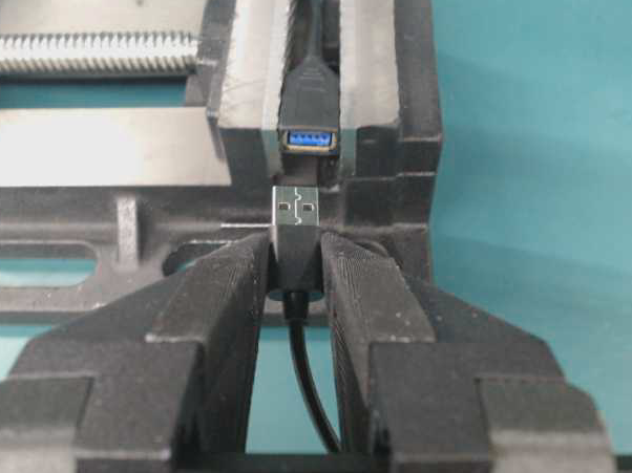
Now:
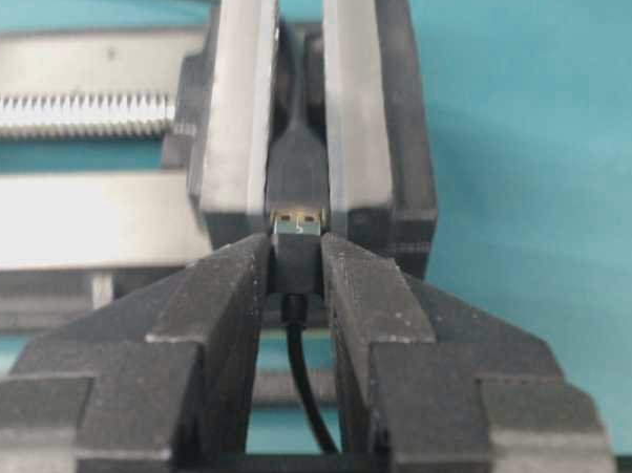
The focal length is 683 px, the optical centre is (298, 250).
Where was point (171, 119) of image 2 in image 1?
[194, 55]
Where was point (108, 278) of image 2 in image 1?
[132, 201]
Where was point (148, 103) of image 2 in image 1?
[172, 42]
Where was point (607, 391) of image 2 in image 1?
[604, 316]
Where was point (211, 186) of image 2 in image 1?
[229, 106]
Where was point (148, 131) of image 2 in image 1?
[172, 66]
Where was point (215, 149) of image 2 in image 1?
[234, 75]
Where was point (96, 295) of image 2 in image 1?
[120, 218]
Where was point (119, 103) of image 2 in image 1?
[144, 41]
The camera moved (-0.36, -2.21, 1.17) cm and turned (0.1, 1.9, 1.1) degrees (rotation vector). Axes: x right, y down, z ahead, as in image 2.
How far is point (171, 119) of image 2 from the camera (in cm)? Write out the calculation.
In image 1: (194, 55)
Lens distortion: small
Corrected for the turn = (194, 55) rotated by (-0.1, -1.9, -1.1) degrees = (167, 57)
Shift in y = 57 − 119 = -62 px
Pixels from centre = 57 − 250 = -193 px
Depth = (focal length × move down − pixels from centre × move ahead) ÷ shift = (683 × (-2.21) − (-193) × 1.17) ÷ (-62) = (-1509.43 − (-225.81)) ÷ (-62) = -1283.62 ÷ (-62) = 20.7 cm
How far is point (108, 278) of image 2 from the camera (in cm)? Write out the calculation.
In image 1: (132, 201)
Lens distortion: small
Corrected for the turn = (132, 201) rotated by (-0.1, -1.9, -1.1) degrees = (107, 205)
Shift in y = 205 − 278 = -73 px
Pixels from centre = 205 − 250 = -45 px
Depth = (focal length × move down − pixels from centre × move ahead) ÷ shift = (683 × (-2.21) − (-45) × 1.17) ÷ (-73) = (-1509.43 − (-52.65)) ÷ (-73) = -1456.78 ÷ (-73) = 20.0 cm
